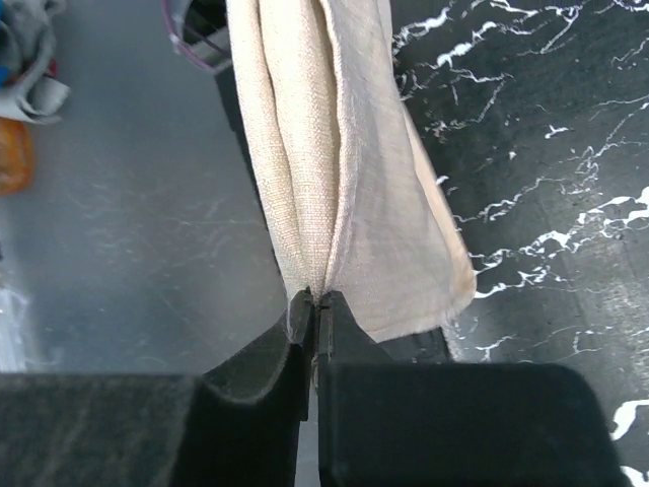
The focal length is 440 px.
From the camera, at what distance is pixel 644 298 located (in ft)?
0.997

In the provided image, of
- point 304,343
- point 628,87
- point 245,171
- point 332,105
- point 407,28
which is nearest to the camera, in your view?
point 304,343

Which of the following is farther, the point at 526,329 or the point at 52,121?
the point at 52,121

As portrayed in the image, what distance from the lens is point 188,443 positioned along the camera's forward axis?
0.115 feet

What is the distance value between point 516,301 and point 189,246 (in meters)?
0.319

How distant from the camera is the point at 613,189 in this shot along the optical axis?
0.313 meters

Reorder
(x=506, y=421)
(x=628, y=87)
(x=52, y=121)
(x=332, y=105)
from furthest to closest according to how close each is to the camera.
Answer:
(x=52, y=121), (x=628, y=87), (x=332, y=105), (x=506, y=421)

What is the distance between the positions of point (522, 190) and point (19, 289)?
23.54 inches

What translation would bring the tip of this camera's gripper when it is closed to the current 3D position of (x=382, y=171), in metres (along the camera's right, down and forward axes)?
(0.023, -0.045, 0.009)

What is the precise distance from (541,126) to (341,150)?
0.255 metres

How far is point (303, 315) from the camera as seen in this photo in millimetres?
116

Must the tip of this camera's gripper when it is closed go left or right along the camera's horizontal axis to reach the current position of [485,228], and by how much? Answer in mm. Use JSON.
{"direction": "right", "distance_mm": 131}

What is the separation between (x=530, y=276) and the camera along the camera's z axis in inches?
13.15

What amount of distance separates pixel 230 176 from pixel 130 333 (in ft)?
0.699

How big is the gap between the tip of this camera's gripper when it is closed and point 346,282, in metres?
0.012

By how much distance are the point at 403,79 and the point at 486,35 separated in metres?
0.074

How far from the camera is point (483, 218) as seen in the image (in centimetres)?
34.9

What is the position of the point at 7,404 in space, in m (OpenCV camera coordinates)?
(-0.023, 0.012, 0.032)

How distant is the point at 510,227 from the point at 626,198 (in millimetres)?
82

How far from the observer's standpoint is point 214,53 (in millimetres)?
452

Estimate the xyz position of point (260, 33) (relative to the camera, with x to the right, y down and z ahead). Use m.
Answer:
(-0.020, -0.066, 0.139)

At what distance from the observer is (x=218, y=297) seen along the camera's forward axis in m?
0.446

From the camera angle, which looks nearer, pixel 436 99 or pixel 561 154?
pixel 561 154

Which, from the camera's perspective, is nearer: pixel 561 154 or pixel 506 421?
pixel 506 421

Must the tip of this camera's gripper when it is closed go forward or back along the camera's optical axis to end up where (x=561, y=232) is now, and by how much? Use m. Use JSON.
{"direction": "forward", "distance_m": 0.177}

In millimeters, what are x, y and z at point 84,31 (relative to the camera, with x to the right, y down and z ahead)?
(-282, -249, 526)

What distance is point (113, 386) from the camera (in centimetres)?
3.3
